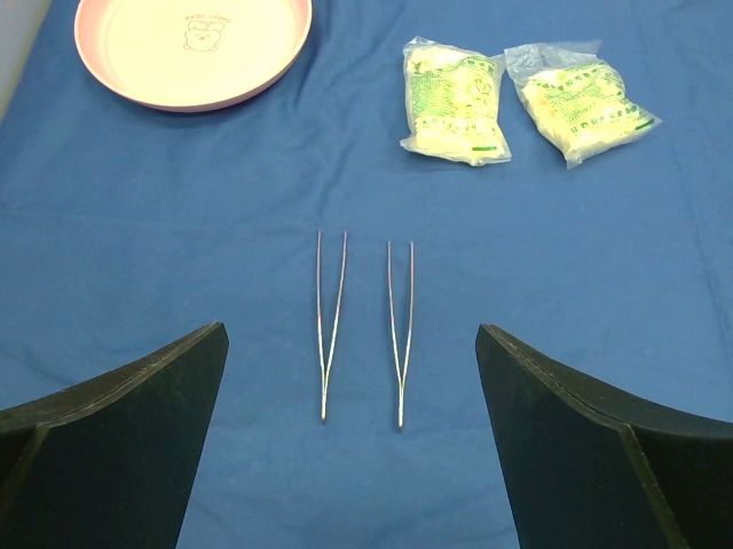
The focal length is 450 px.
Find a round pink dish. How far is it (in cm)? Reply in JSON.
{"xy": [187, 56], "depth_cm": 40.2}
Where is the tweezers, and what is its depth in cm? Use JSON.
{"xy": [324, 365], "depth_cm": 30.5}
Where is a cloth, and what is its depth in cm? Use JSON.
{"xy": [151, 223], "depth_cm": 34.1}
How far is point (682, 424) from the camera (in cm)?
6.6
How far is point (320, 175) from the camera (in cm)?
35.6
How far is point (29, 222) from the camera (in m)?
0.341
